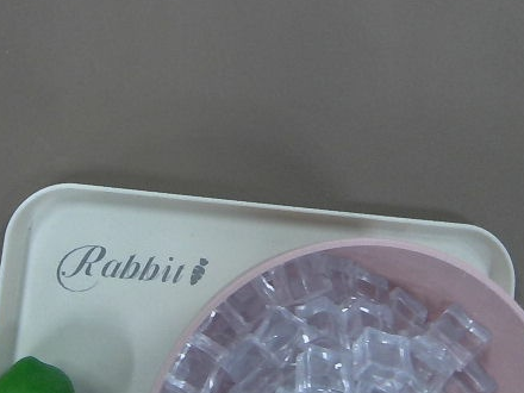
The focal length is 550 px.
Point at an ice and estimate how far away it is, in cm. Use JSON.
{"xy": [454, 328], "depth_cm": 28.4}
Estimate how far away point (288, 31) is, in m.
0.34
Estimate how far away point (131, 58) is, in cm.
33.4
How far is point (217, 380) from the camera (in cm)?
26.6
